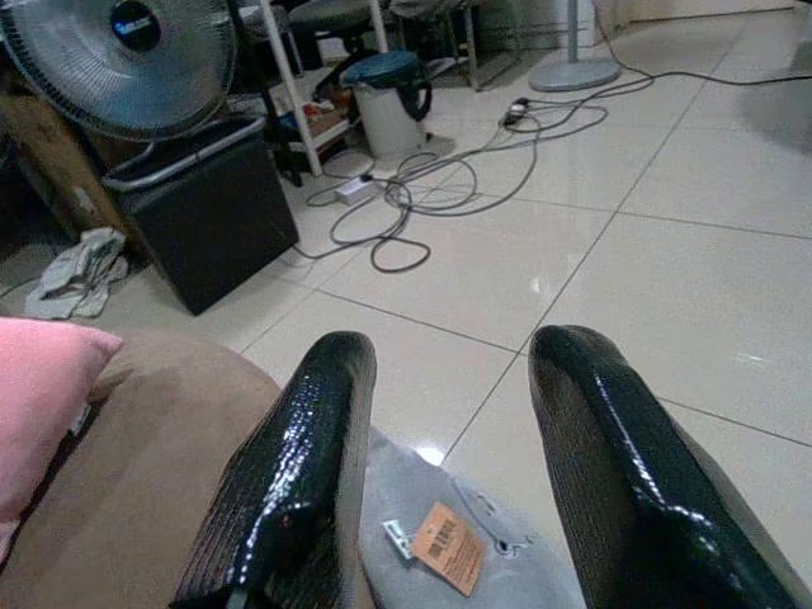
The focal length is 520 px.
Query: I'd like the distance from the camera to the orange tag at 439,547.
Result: Close to 35.1 cm.
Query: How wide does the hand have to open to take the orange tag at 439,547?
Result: Somewhere near 4.7 cm.
